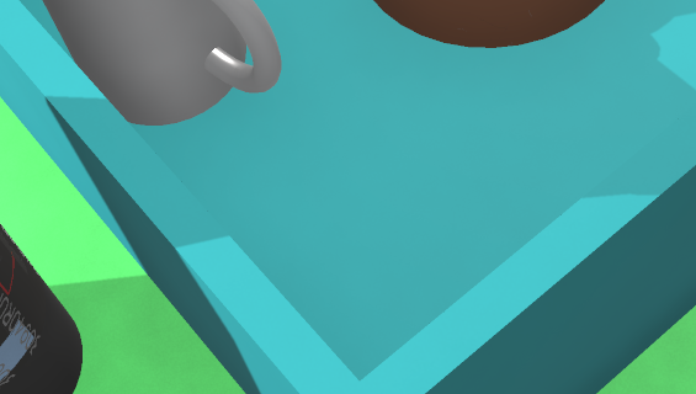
Question: Judge whether the surface at (258, 314) lies more than 60 cm away from the camera. Reply YES or NO.
Answer: NO.

Question: distance camera the surface at (86, 340)
Answer: 42.5 cm.

Question: What's the range from the camera to the surface at (219, 317)?
Answer: 31.8 cm.

Question: How far into the scene is the surface at (357, 112), counting from the camera?
Answer: 45.6 cm.

Question: How far is the surface at (412, 299) from where the picture was taken?
Answer: 41.5 cm.

